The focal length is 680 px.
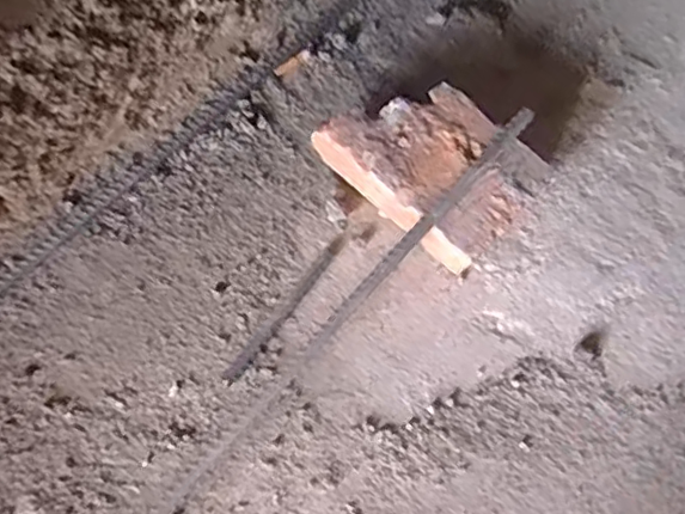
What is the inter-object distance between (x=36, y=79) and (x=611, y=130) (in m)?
0.446

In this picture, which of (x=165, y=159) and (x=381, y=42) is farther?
(x=381, y=42)

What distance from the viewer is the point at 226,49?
0.559m

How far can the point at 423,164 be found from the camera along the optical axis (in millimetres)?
487

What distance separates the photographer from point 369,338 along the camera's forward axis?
496 mm

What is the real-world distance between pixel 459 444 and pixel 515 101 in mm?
297

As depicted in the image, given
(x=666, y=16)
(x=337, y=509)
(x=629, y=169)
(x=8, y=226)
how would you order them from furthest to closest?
(x=666, y=16) → (x=629, y=169) → (x=8, y=226) → (x=337, y=509)

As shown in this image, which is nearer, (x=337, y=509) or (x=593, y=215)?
(x=337, y=509)

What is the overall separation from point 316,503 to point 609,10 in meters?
0.504

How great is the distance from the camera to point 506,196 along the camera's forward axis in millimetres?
482

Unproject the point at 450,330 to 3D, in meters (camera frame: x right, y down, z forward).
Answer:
(0.080, 0.054, 0.501)

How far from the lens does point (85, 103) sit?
1.560 ft

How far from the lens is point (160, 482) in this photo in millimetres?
452

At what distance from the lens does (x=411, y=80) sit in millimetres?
583

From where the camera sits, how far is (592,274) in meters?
0.517

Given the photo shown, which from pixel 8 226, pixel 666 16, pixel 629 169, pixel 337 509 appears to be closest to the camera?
pixel 337 509

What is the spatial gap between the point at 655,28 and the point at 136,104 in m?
0.468

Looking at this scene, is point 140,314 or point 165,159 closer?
point 140,314

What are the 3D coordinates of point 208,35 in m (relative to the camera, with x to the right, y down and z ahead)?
(-0.105, -0.174, 0.531)

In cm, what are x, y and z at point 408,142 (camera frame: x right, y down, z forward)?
(4.8, -8.3, 49.4)

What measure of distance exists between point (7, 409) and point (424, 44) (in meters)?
0.439

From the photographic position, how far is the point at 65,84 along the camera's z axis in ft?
1.471

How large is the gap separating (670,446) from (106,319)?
40.9 cm
